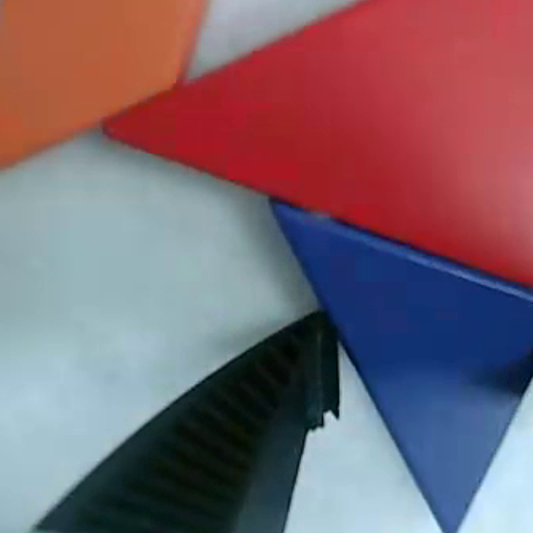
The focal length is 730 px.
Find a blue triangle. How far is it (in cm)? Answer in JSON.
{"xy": [442, 338], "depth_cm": 11.2}
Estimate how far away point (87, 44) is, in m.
0.103
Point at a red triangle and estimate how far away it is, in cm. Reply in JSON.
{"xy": [445, 117], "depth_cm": 10.4}
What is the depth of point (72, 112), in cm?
10.6
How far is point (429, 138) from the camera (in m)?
0.105
